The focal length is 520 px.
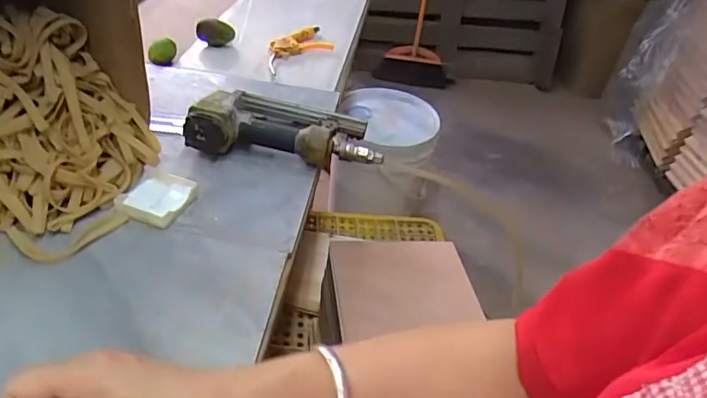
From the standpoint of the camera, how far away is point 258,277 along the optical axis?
21.31 inches

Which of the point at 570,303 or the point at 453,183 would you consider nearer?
the point at 570,303

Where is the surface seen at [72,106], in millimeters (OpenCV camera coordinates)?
(-327, -108, 578)

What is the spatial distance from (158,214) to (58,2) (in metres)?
0.28

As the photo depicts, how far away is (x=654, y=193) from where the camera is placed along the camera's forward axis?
1.81 metres

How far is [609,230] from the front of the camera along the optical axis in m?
1.64

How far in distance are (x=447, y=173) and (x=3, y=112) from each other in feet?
4.87

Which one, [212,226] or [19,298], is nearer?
[19,298]

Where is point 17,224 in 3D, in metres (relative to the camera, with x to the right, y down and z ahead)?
(-0.366, 0.027, 0.541)

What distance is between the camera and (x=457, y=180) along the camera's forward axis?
1.83 meters

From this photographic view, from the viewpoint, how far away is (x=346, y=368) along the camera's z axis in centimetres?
32.8

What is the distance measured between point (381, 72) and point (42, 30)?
2012mm

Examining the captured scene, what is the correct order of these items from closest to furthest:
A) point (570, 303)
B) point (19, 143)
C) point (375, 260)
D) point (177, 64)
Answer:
point (570, 303)
point (19, 143)
point (375, 260)
point (177, 64)

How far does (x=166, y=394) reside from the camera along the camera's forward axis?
0.27 metres

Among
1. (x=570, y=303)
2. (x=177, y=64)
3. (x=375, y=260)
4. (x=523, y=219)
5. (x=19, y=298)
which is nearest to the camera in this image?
(x=570, y=303)

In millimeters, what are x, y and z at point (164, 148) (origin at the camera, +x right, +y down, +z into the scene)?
(-263, -70, 702)

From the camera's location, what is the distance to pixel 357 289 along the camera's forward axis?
648 mm

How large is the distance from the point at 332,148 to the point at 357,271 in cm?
16.4

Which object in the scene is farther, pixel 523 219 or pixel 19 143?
pixel 523 219

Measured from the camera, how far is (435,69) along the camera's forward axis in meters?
2.41

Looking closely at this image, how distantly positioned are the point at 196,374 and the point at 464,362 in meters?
0.17

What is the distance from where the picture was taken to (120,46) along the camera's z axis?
58.4 cm

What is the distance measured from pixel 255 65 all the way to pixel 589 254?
1147mm
